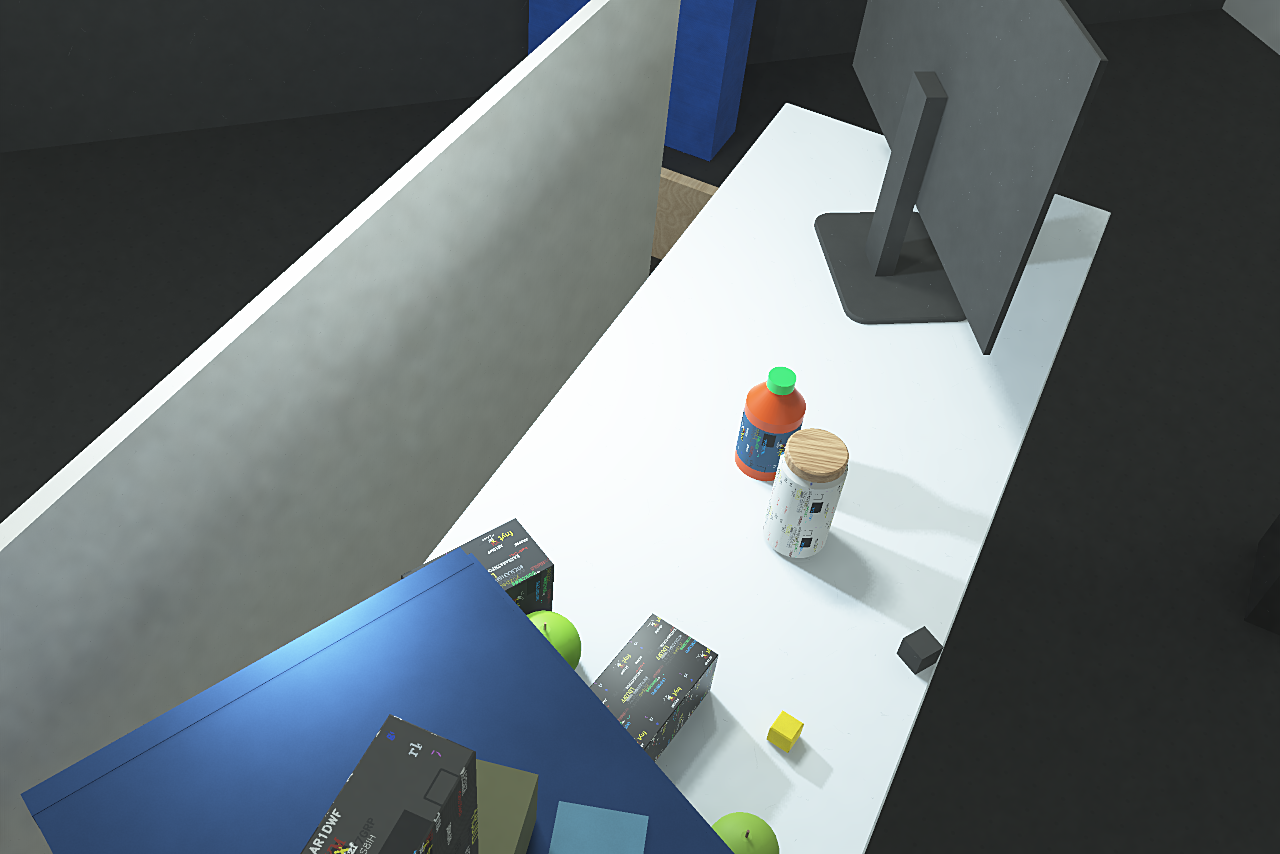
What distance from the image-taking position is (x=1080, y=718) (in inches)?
89.64

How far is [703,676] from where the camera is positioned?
1139 millimetres

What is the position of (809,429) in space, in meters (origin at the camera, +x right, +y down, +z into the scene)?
(0.171, 0.003, 1.251)

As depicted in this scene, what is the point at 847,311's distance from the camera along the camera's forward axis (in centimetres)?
157.8

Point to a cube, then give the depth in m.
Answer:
[785, 731], 1.146 m

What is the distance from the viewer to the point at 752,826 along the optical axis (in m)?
1.044

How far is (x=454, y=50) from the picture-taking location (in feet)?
11.016

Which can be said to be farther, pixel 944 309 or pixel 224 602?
pixel 944 309

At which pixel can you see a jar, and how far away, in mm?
(806, 492), 1229 mm

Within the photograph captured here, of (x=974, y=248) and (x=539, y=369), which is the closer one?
(x=974, y=248)

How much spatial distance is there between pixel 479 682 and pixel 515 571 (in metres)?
0.448

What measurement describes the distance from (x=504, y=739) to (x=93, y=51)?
112.70 inches

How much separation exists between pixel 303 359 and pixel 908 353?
0.732 metres

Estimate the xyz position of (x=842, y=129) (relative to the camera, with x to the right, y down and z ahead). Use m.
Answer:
(0.306, -0.449, 1.873)

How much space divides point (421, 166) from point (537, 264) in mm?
423

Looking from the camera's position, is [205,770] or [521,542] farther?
[521,542]

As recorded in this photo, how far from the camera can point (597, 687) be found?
1115mm

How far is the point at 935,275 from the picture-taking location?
5.377 ft

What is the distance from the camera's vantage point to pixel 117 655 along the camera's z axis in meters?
1.186
